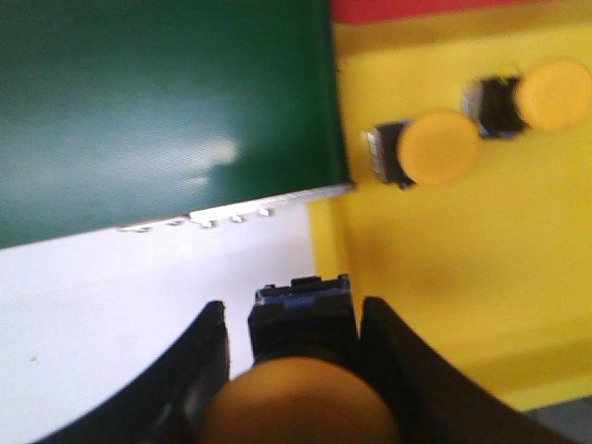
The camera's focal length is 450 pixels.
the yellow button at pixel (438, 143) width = 4 centimetres.
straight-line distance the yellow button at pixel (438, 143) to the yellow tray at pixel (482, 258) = 12 centimetres.
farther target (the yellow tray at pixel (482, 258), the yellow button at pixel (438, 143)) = The yellow tray.
